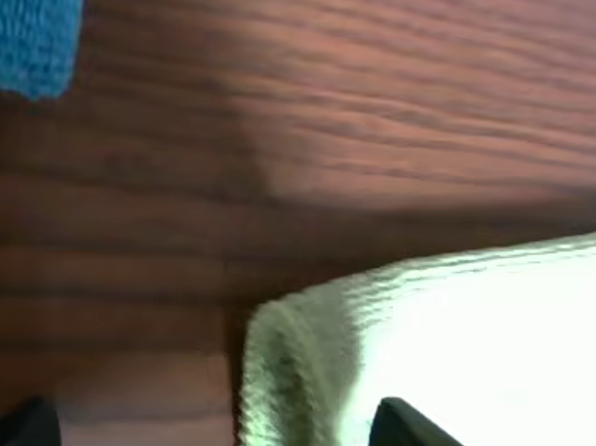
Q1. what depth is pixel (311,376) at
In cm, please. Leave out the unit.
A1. 10.6

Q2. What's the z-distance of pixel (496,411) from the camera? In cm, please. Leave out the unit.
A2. 14.7

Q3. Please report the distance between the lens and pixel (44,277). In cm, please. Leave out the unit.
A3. 9.6

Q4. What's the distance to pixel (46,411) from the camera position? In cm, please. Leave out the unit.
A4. 8.4

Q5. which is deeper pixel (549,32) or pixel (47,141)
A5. pixel (549,32)

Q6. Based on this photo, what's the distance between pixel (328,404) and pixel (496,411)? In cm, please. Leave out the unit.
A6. 6.3

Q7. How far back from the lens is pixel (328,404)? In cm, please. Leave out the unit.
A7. 10.5

